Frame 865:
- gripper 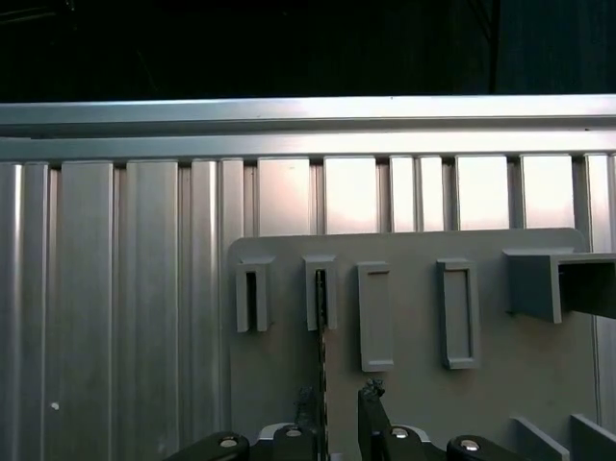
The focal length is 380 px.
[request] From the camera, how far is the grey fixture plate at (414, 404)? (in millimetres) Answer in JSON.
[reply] {"value_mm": 216}
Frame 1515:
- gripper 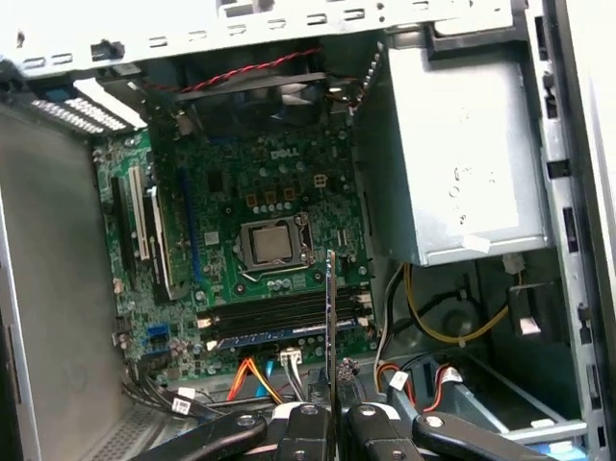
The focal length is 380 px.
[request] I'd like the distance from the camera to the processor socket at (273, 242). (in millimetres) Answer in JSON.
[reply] {"value_mm": 360}
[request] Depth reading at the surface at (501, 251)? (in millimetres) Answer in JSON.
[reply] {"value_mm": 225}
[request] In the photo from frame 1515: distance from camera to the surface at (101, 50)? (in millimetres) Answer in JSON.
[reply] {"value_mm": 207}
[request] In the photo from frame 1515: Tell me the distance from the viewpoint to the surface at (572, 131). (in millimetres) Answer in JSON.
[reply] {"value_mm": 215}
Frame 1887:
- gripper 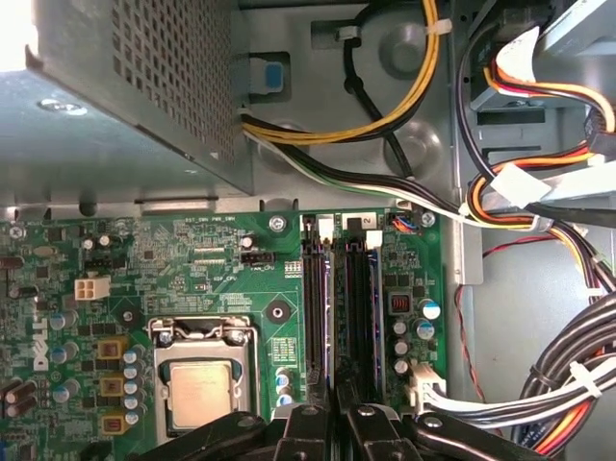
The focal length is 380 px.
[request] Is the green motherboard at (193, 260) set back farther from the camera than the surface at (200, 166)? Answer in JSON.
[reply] {"value": true}
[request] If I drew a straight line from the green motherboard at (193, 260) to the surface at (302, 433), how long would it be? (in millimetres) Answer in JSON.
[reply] {"value_mm": 120}
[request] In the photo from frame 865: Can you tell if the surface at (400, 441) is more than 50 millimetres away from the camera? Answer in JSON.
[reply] {"value": true}
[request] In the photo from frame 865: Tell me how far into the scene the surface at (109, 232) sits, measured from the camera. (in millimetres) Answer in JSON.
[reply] {"value_mm": 226}
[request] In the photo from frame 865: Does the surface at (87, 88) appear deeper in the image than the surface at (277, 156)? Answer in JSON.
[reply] {"value": true}
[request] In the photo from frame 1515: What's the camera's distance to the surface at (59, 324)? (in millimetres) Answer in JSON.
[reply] {"value_mm": 285}
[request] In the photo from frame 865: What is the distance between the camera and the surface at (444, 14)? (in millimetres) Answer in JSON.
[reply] {"value_mm": 1024}
